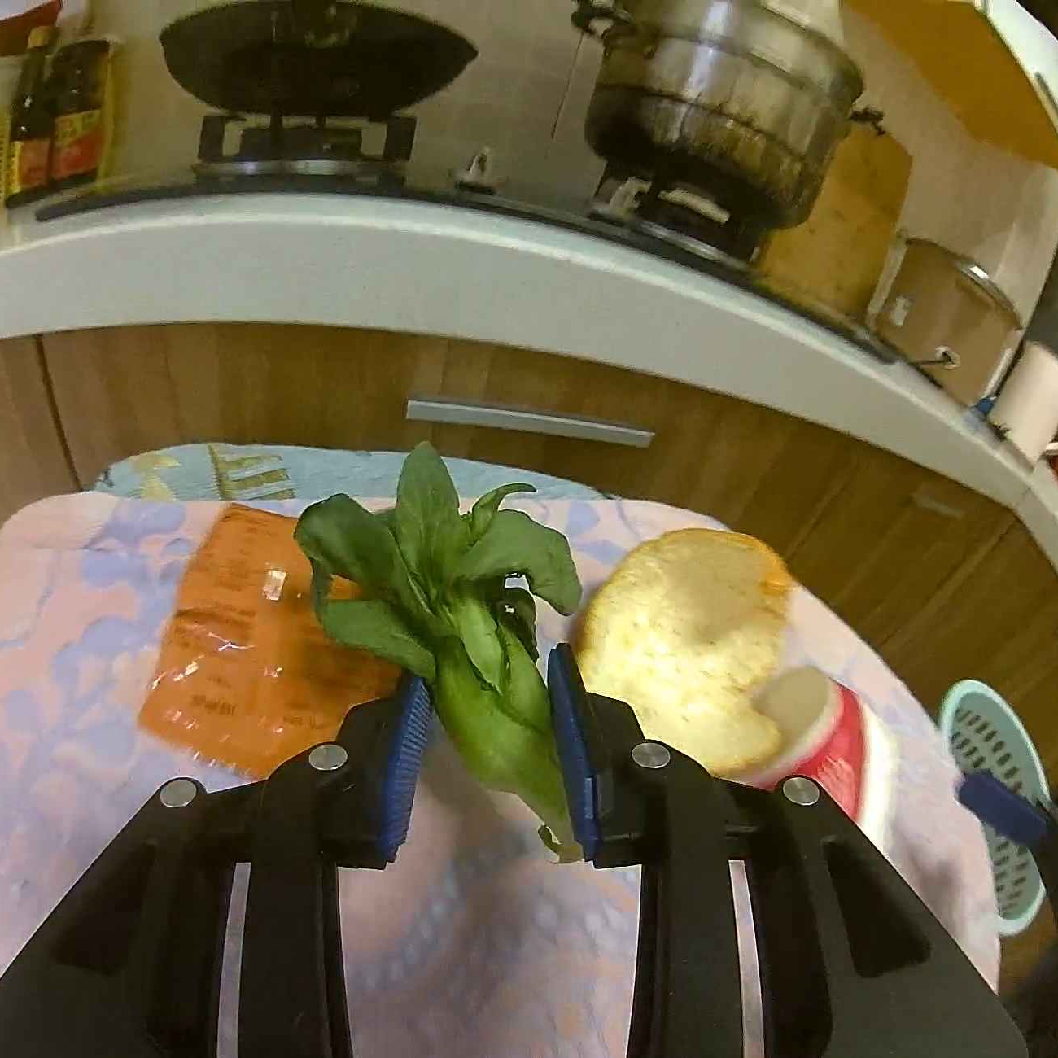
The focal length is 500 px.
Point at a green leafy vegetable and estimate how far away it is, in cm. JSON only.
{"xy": [468, 611], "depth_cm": 10.9}
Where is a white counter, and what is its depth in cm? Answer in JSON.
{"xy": [330, 260], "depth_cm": 18.4}
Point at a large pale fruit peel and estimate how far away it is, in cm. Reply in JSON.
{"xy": [687, 644], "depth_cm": 16.6}
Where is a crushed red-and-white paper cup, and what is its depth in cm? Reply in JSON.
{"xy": [825, 749], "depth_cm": 11.7}
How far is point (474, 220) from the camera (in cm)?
21.8
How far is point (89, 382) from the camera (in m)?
0.204
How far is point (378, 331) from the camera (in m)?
0.222
